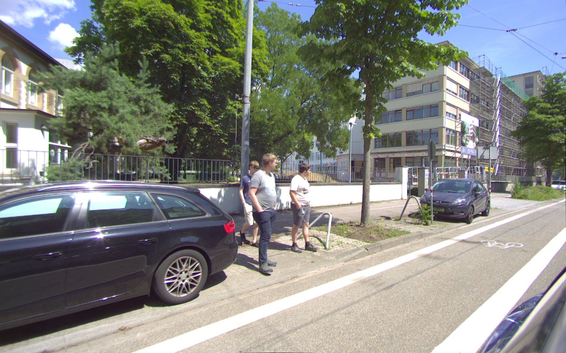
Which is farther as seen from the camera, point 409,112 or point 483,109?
point 483,109

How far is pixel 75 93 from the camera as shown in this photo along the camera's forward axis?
10599mm

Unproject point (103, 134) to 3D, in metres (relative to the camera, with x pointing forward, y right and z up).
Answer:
(10.02, -6.00, 1.27)

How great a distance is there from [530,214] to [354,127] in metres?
55.6

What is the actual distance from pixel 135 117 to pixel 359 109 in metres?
9.38

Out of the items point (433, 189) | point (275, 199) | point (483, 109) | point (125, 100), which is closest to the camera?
point (275, 199)

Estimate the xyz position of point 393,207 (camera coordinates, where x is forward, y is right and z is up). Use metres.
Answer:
(12.67, 4.95, -1.44)

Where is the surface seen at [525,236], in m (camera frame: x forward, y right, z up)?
(7.40, 6.24, -1.53)

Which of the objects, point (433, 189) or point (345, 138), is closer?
point (433, 189)

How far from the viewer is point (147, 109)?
521 inches

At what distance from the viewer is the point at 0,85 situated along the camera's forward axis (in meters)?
13.9

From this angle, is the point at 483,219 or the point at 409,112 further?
the point at 409,112

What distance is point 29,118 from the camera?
43.6 feet

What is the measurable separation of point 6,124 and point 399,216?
18.4 metres

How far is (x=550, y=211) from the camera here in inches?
507

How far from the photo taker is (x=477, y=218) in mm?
10644

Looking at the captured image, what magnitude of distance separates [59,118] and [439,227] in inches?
502

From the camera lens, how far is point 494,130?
56015 mm

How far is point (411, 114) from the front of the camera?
163 ft

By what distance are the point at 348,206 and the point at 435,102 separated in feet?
133

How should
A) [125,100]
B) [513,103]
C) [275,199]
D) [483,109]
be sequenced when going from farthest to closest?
[513,103] → [483,109] → [125,100] → [275,199]

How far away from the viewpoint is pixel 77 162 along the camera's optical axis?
9733mm

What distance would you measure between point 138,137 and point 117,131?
699mm
